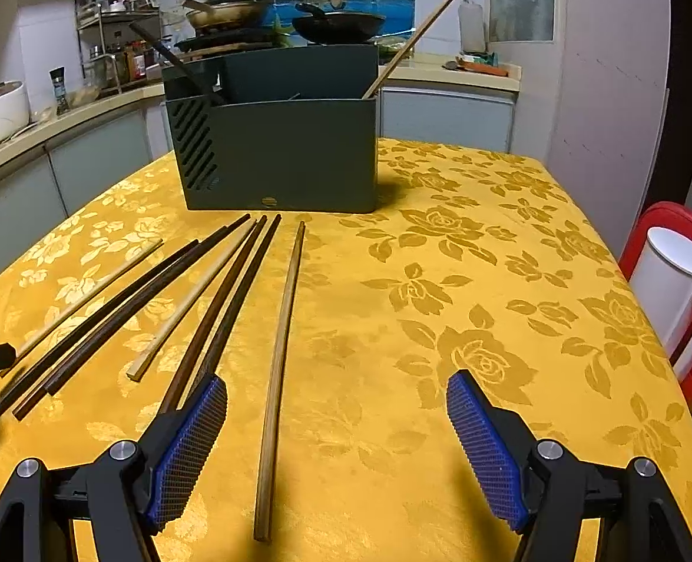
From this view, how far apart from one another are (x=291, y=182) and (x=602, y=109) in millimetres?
723

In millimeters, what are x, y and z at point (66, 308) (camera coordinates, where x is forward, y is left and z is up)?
(238, 235, -22)

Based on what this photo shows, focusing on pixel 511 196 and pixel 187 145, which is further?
pixel 511 196

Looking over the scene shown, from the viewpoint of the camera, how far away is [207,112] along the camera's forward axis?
301 mm

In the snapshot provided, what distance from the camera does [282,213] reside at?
35.5 cm

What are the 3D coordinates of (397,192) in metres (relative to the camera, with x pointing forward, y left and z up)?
(0.392, -0.057, 0.099)

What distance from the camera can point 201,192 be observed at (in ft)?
1.176

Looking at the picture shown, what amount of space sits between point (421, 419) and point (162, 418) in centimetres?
12.8

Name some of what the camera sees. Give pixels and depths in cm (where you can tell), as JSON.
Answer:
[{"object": "kitchen counter", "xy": [21, 144]}, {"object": "brown chopstick", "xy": [280, 359], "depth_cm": 20.3}, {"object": "white container", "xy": [681, 288]}, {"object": "dark green utensil holder", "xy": [275, 152], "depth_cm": 32.2}]

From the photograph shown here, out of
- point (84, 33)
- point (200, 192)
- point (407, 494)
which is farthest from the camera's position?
point (84, 33)

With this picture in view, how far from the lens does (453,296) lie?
247mm

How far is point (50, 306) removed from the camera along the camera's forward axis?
0.239 m

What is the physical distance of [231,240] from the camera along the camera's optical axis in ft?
1.028

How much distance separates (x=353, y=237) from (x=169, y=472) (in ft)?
0.862

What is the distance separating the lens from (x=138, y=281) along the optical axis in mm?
260

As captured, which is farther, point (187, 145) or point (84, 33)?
point (84, 33)

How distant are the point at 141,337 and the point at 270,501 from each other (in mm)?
144

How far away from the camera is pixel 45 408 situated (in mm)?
159
